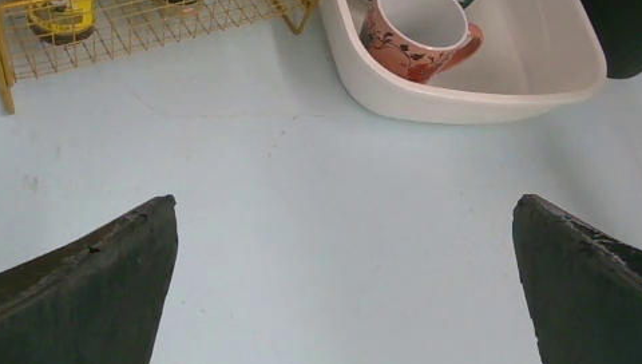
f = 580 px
Q: Measure the straight-line distance from the surface at (494, 161) to the surface at (167, 349). Answer in cm. Reply in plain English.
A: The estimated distance from the surface at (167, 349) to the surface at (494, 161) is 33.2 centimetres.
Q: Tell me how far it is between the surface at (189, 228) and the surface at (296, 155). Answer in cm. Reply in plain English.
A: Taking depth into account, the surface at (189, 228) and the surface at (296, 155) are 10.7 centimetres apart.
Q: I'd like the distance from the camera to the surface at (413, 360). Answer in cm. Reply in plain English.
A: The picture puts the surface at (413, 360) at a depth of 43.2 centimetres.
Q: How far does the surface at (167, 349) lie from the point of view of this shot (cm)? Reply in plain English.
A: From the lens, the surface at (167, 349) is about 38.8 centimetres away.
Q: What's the depth of the surface at (320, 297) in this frame (cm)? Reply in plain English.
A: The surface at (320, 297) appears at a camera distance of 43.3 centimetres.
Q: Out of the surface at (494, 161) and the surface at (189, 228), which is closer in? Reply in plain English.
A: Looking at the surface at (494, 161) and the surface at (189, 228), the camera sits closer to the surface at (189, 228).
Q: Could you tell me how far apart the surface at (413, 360) and the surface at (320, 297) really are (cm)? Reply in plain English.
A: Between the surface at (413, 360) and the surface at (320, 297), the distance is 8.3 centimetres.
